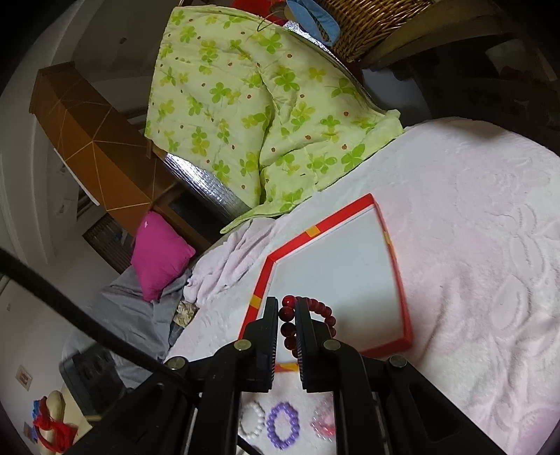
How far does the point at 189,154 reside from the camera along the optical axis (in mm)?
921

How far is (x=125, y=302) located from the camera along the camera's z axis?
81.4 centimetres

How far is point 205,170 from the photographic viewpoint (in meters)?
1.035

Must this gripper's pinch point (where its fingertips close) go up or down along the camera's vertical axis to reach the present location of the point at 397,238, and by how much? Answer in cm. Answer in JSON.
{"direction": "up", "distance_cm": 4.8}

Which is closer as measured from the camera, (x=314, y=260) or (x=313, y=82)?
(x=314, y=260)

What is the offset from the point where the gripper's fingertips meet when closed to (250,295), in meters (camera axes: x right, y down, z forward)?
(-0.079, 0.078, 0.356)

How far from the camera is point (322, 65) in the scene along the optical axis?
597 millimetres

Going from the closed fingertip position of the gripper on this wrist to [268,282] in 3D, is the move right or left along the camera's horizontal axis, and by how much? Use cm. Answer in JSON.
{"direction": "left", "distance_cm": 3.2}

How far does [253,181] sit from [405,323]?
847 millimetres

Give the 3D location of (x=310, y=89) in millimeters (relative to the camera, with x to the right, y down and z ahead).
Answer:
(107, -621, 676)

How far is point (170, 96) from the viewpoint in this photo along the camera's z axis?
76.8 centimetres

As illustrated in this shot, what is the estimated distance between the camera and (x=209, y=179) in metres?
1.063

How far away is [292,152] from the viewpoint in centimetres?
76.9

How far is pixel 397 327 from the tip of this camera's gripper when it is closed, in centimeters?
13.7

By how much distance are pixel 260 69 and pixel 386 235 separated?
0.820 metres

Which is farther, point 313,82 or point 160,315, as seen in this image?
point 160,315

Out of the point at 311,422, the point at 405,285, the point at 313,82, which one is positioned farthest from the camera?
the point at 313,82

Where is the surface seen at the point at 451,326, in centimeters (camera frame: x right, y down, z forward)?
(15.7, 7.4, 14.5)

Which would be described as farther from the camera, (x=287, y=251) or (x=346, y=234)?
(x=287, y=251)

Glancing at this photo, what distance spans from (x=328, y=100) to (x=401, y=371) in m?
0.854

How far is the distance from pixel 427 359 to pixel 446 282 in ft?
0.280

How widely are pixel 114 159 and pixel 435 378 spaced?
1388 millimetres

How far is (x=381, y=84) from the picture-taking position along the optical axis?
25.55 inches

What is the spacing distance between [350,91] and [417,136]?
0.382 m

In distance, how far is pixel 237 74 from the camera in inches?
26.15

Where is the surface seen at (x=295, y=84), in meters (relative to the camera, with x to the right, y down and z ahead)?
(0.049, -0.648, 0.681)

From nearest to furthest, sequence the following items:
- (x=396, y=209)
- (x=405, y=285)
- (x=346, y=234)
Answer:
(x=405, y=285)
(x=396, y=209)
(x=346, y=234)
